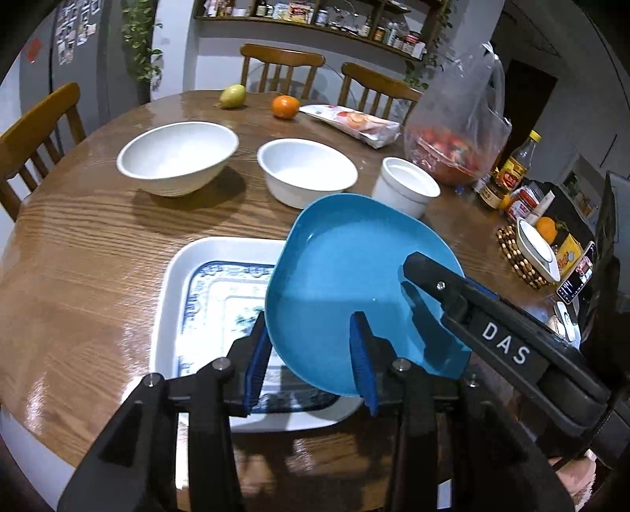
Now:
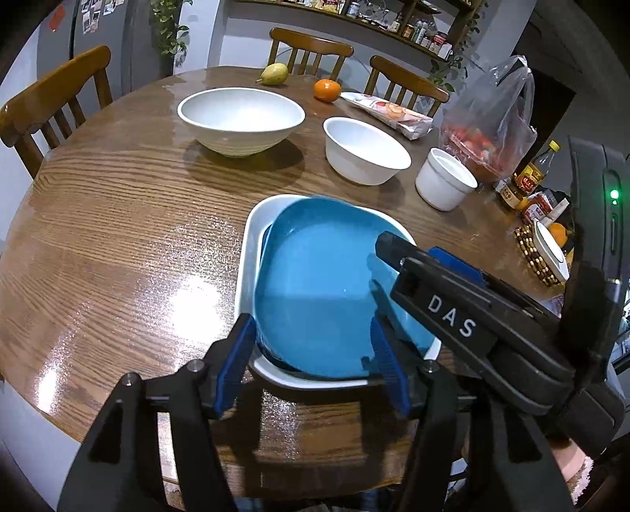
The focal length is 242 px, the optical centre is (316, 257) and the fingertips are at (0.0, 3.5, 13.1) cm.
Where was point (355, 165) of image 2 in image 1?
[290, 192]
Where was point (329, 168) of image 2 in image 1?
[270, 195]
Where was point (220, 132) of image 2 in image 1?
[149, 180]
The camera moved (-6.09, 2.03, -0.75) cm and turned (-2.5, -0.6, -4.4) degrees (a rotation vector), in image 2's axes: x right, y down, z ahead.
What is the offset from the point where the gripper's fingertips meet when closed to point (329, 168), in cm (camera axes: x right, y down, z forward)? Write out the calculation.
Same point in image 1: (270, 195)
Lens distortion: small
With the camera's turn undone = (270, 195) rotated by (2.5, 0.6, 4.4) degrees = (277, 180)
Parallax in x = 277 − 329 = -52 px
Pixels from centre = 277 − 316 = -39 px
Depth = (focal length × move right − pixels from centre × move ahead) ÷ parallax = (242 × (-6.09) − (-39) × (-0.75)) ÷ (-52) = (-1473.78 − 29.25) ÷ (-52) = -1503.03 ÷ (-52) = 28.9 cm
Right of the camera ≈ 1.7 cm
Down from the camera ≈ -11.2 cm
Offset = (right, down, depth) − fingertips = (1.7, -11.2, 28.9) − (0.0, 3.5, 13.1) = (1.7, -14.7, 15.8) cm
Between the fingers? no
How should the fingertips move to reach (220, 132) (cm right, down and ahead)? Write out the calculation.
Same point in image 1: (149, 180)
Lens distortion: too large to triangulate
Estimated depth ≈ 17.8 cm
Right of the camera ≈ -8.4 cm
Down from the camera ≈ -10.8 cm
Offset = (right, down, depth) − fingertips = (-8.4, -10.8, 17.8) − (0.0, 3.5, 13.1) = (-8.4, -14.3, 4.7) cm
Between the fingers? no
